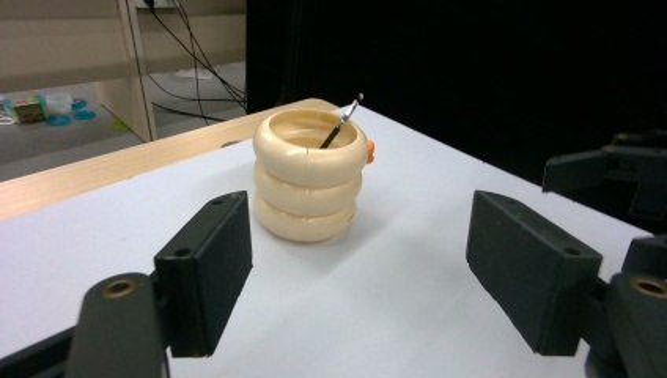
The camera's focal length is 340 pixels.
Question: what is distance of the holder at (309, 172) to the camera
In m, please.
Answer: approx. 0.270 meters

Question: what is distance of pixel (211, 52) to the camera
In m, please.
Answer: approx. 1.723 meters

Question: what is distance of the stick at (340, 123) to the camera
In m, please.
Answer: approx. 0.324 meters

